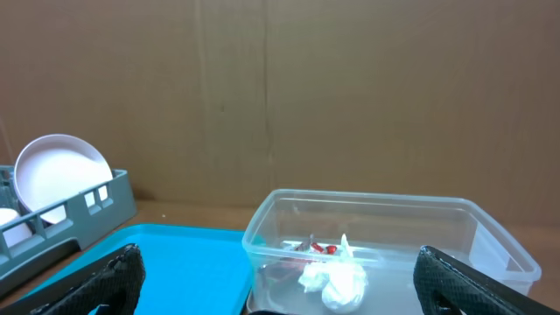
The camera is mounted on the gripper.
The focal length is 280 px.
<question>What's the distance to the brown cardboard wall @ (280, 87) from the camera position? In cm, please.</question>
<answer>Estimated at 59.4 cm.</answer>
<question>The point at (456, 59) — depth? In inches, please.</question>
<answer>The depth is 20.1 in.</answer>
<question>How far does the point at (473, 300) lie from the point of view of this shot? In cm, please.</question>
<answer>It's roughly 6.7 cm from the lens.</answer>
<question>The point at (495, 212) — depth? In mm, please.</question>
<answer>564 mm or so.</answer>
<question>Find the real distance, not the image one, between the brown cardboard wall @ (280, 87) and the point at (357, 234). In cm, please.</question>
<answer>My estimate is 32.4 cm.</answer>
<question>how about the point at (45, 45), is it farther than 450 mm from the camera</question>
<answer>Yep</answer>
